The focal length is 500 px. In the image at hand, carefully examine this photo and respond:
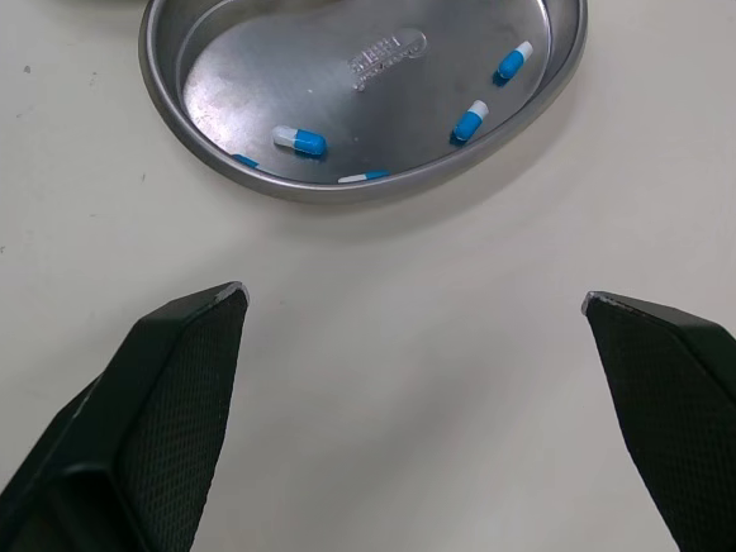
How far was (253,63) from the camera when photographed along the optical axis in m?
0.19

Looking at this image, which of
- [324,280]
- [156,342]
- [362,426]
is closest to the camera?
[156,342]

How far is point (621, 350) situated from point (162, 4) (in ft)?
0.58

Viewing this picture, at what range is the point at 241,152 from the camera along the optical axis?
0.606 feet

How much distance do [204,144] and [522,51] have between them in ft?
0.46

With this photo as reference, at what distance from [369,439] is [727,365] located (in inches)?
4.18

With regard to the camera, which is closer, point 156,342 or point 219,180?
point 156,342

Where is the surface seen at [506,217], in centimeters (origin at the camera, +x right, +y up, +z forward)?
(5.5, 2.3, 19.4)

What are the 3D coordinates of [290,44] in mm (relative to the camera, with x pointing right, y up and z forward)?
(-31, 93, 197)

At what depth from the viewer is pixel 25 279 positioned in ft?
0.55

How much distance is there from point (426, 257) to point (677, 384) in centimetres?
12.0

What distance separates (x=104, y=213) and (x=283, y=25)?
0.328 feet

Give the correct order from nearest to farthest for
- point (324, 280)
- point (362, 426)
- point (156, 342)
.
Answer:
point (156, 342)
point (362, 426)
point (324, 280)

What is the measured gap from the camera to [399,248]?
186mm

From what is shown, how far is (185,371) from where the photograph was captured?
70 mm

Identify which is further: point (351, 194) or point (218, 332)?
point (351, 194)

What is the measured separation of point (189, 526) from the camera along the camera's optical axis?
0.07 metres

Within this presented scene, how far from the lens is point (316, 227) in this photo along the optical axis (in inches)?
7.27

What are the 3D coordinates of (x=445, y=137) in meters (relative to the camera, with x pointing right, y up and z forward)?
(0.032, 0.057, 0.201)

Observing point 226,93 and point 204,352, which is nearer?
point 204,352

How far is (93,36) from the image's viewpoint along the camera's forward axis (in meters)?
0.19

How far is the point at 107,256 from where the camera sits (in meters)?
0.17

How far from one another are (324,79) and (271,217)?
0.203 feet
